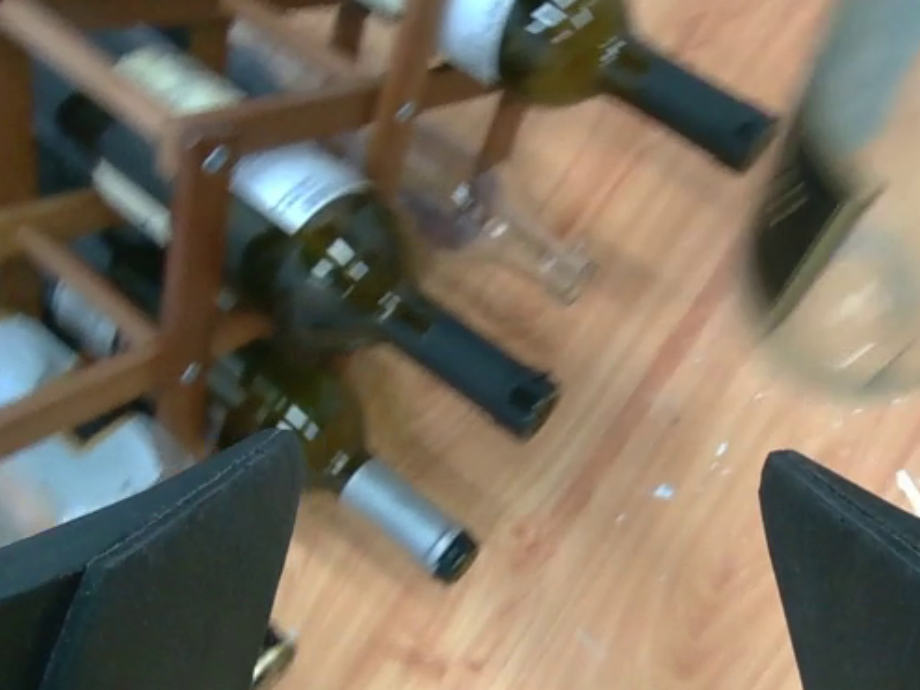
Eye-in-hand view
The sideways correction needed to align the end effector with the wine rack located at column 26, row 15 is 19.1cm left.
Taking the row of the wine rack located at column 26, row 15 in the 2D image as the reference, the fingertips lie below it.
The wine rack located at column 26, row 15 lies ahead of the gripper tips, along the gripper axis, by 20.2cm.
